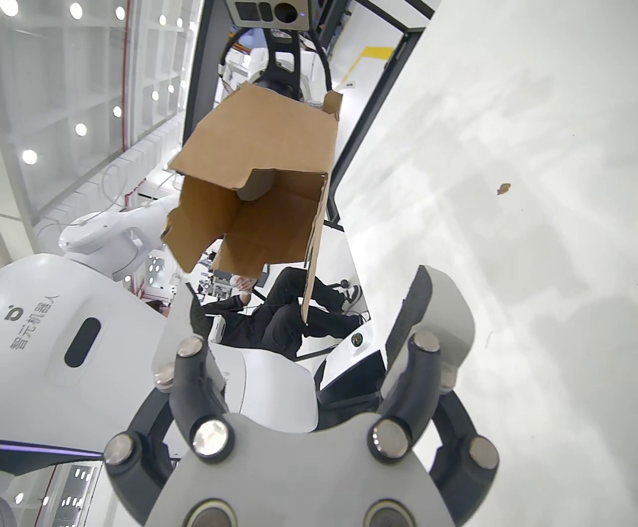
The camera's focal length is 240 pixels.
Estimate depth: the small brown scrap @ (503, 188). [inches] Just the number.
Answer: 9.4
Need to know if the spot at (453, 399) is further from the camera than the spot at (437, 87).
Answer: Nope.
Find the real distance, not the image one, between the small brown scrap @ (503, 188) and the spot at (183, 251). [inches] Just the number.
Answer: 12.0
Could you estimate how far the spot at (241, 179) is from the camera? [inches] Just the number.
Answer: 4.9
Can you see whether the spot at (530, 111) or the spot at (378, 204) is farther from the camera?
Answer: spot at (378, 204)
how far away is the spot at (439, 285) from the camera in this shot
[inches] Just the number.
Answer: 3.4
